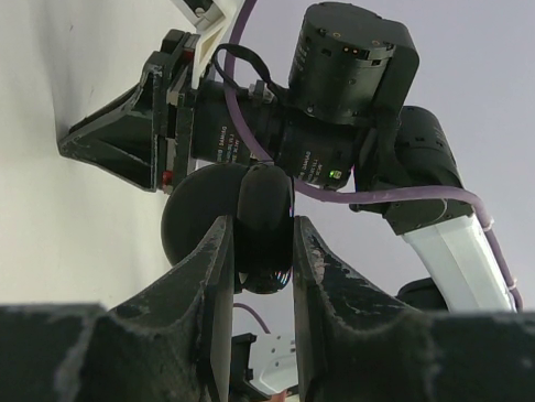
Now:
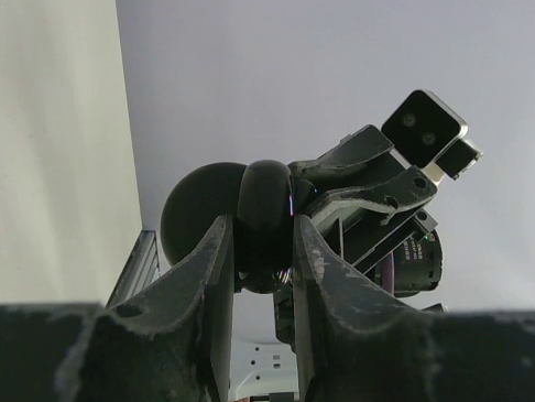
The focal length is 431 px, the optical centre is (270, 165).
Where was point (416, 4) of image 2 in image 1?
[472, 41]
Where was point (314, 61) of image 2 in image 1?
hidden
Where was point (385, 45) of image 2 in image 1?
[440, 78]
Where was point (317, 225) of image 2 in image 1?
moved
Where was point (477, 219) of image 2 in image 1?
[525, 255]
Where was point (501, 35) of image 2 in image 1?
out of view
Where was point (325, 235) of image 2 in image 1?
moved
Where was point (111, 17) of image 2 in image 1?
hidden
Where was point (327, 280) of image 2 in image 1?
on the gripper
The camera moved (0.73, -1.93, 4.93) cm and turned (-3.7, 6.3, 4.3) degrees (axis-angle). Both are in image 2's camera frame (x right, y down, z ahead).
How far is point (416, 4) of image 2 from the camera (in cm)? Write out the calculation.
Match in image 1: (472, 41)
Lens distortion: small
With the camera's turn undone = (472, 41) rotated by (3.7, -6.3, -4.3) degrees = (410, 3)
Parallax in x = 410 - 416 = -6 px, too small to triangulate
Estimated depth: about 67.3 cm
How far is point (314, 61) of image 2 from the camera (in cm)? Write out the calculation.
Match in image 1: hidden, so can't triangulate
Estimated depth: about 70.4 cm
